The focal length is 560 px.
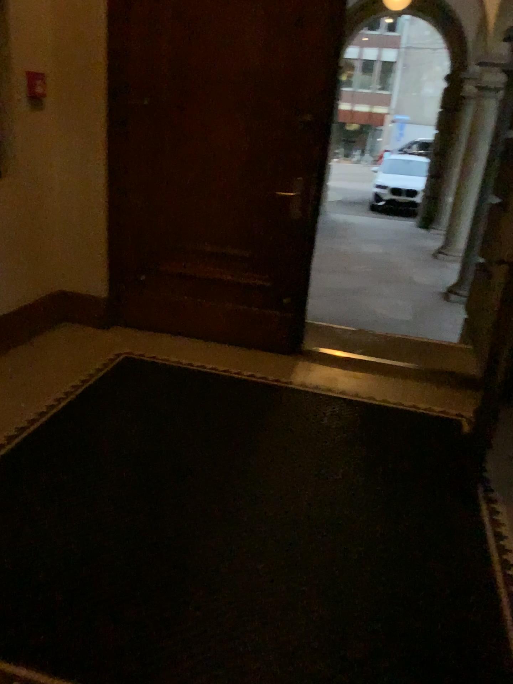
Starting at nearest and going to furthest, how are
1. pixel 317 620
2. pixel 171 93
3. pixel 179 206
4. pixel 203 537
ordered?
1. pixel 317 620
2. pixel 203 537
3. pixel 171 93
4. pixel 179 206

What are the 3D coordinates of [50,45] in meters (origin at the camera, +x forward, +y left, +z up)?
(3.29, 1.19, 1.68)

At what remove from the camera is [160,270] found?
376 centimetres

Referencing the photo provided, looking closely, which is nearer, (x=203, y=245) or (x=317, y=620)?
(x=317, y=620)

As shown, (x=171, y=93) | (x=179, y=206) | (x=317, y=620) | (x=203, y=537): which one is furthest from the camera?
(x=179, y=206)

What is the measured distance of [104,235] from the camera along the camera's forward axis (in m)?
3.72

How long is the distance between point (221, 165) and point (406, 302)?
2.27 m

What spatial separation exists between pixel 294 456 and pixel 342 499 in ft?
1.14

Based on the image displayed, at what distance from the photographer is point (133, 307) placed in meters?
3.87

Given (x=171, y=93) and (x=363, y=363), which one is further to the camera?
(x=363, y=363)

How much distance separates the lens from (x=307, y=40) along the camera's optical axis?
3092 mm

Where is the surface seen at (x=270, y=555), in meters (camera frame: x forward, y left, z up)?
(1.99, -0.05, -0.78)

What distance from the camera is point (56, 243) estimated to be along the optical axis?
3715 millimetres

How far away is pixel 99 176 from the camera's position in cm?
360

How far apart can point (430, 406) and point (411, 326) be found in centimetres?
137

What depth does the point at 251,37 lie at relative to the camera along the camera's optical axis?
3.18 m

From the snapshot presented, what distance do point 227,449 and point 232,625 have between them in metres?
0.98

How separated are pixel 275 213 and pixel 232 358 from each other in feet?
3.07

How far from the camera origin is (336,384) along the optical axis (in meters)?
3.36

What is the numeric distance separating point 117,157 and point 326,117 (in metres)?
1.33

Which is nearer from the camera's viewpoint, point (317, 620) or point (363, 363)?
point (317, 620)

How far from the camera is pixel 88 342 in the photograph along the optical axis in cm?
359

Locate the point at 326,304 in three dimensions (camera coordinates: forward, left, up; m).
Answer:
(4.68, -0.58, 0.25)
